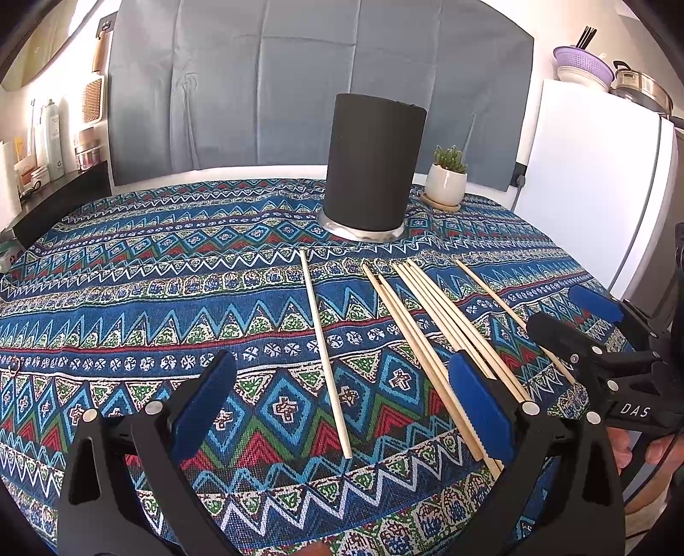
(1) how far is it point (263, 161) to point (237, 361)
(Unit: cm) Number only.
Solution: 51.0
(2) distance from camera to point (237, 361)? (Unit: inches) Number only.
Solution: 6.1
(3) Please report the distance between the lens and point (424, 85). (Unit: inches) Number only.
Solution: 19.6
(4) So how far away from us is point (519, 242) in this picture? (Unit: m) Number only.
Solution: 0.394
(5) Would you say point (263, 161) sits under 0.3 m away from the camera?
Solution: no
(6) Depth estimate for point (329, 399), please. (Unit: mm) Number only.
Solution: 142
